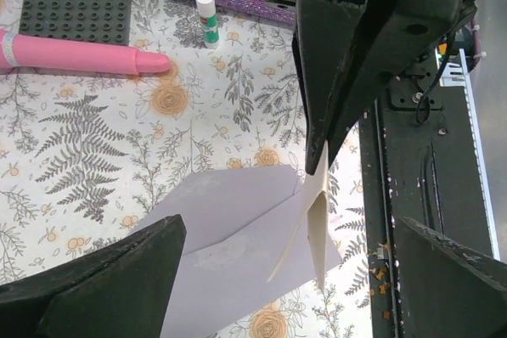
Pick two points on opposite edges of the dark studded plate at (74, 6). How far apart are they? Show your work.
Actual size: about 12.9 cm
Edges: (23, 2), (130, 9)
Size in pixels = sqrt((130 - 23)^2 + (9 - 2)^2) = 107 px
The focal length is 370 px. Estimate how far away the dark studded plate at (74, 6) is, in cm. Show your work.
Depth = focal length * actual size / size in pixels = 370 * 12.9 / 107 = 44.6 cm
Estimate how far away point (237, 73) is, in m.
0.464
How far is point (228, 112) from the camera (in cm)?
44.8
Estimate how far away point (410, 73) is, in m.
0.473
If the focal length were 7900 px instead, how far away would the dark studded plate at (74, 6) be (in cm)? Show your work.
Depth = focal length * actual size / size in pixels = 7900 * 12.9 / 107 = 952.4 cm
